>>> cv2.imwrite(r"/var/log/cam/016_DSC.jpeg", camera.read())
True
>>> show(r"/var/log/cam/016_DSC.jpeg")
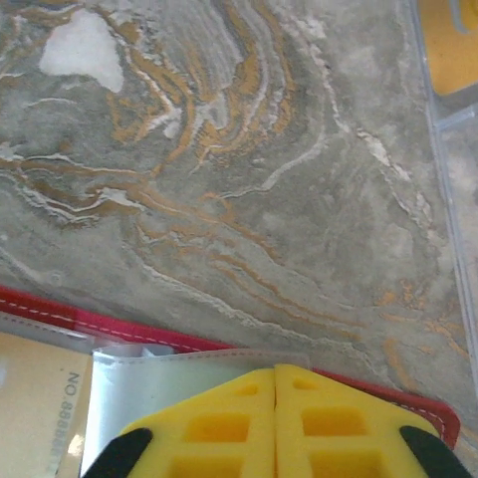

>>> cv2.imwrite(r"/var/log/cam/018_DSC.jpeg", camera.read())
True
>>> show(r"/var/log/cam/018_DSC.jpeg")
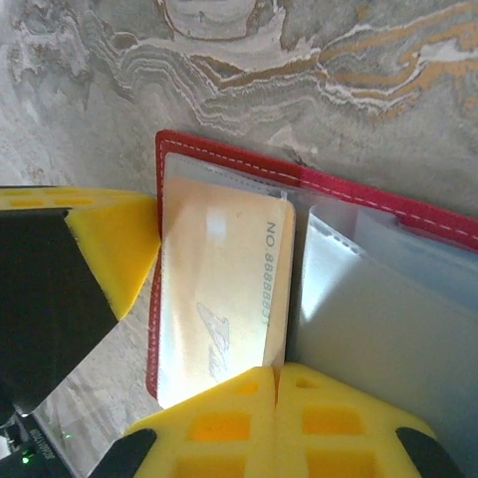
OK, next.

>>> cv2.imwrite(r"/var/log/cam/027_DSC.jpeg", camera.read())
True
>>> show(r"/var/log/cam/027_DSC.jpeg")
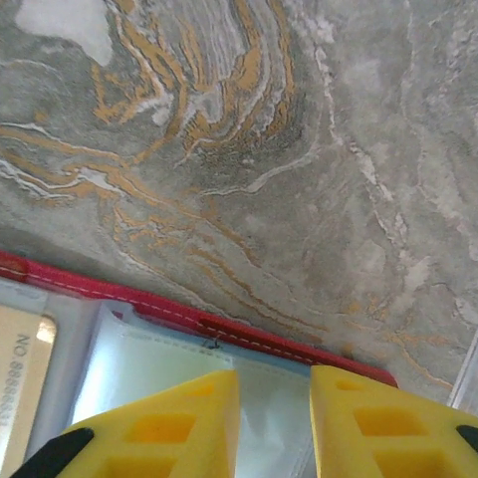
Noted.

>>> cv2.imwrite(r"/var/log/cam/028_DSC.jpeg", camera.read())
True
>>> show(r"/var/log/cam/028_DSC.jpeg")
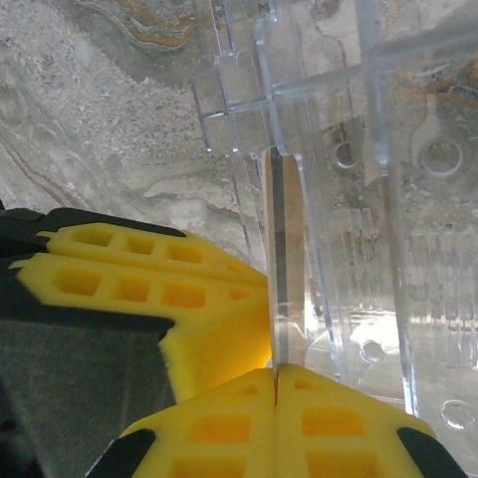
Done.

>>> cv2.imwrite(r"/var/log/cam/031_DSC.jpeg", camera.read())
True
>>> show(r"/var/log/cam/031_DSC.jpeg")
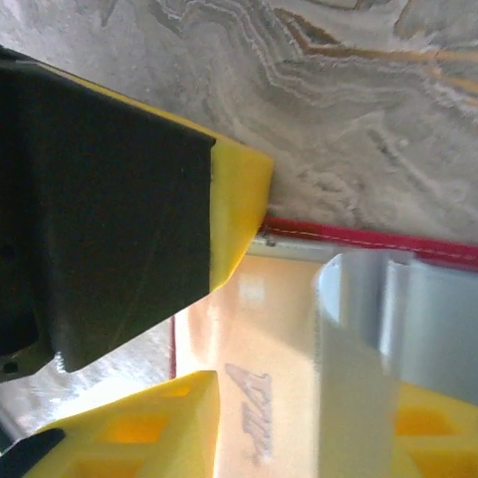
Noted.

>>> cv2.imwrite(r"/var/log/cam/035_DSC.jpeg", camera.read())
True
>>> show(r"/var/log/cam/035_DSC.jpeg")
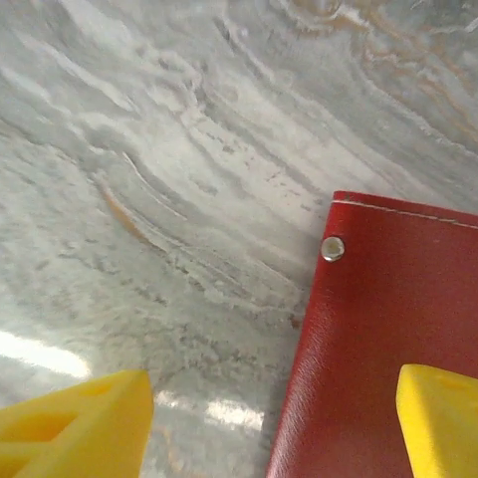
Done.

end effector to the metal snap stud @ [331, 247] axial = 25 millimeters.
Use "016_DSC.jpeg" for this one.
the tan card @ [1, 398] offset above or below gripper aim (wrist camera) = Down: 3 millimeters.
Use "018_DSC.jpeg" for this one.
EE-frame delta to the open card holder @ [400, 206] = Right: 24 millimeters / up: 45 millimeters / forward: 2 millimeters.
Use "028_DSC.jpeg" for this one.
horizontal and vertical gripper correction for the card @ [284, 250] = Right: 2 millimeters / up: 31 millimeters.
